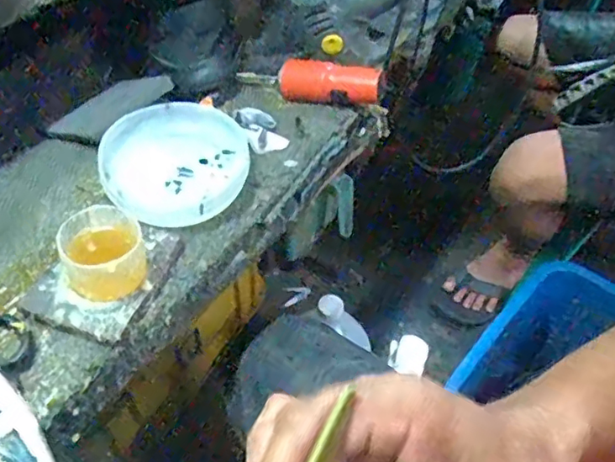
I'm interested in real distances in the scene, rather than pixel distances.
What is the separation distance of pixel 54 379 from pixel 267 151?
1.032 ft

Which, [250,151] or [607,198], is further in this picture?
[607,198]

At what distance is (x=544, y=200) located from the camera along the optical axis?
862mm

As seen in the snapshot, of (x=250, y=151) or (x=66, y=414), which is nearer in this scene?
(x=66, y=414)

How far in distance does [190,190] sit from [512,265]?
2.507 ft

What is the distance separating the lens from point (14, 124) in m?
0.614

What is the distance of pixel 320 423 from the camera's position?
195mm

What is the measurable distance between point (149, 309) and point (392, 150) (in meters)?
0.505

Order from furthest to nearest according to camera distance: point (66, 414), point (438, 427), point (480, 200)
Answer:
point (480, 200), point (66, 414), point (438, 427)

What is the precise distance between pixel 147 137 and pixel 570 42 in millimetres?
892

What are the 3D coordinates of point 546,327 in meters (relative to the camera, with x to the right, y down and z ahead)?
(0.374, 0.151, 0.905)

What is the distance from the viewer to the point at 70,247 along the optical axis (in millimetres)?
486

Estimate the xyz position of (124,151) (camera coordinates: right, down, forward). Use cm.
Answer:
(-18.6, -8.1, 57.6)

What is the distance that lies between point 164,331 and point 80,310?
7.3cm

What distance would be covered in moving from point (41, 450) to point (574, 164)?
0.780m

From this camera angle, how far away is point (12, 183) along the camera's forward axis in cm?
59.7

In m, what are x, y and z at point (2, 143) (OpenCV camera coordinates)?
(-0.334, -0.096, 0.614)

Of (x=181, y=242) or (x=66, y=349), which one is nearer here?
(x=66, y=349)

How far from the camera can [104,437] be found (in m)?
0.460

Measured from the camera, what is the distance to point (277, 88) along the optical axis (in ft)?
2.332

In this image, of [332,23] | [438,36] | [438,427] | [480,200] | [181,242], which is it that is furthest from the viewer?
[480,200]

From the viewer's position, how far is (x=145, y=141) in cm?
59.1

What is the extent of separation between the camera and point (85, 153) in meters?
0.618
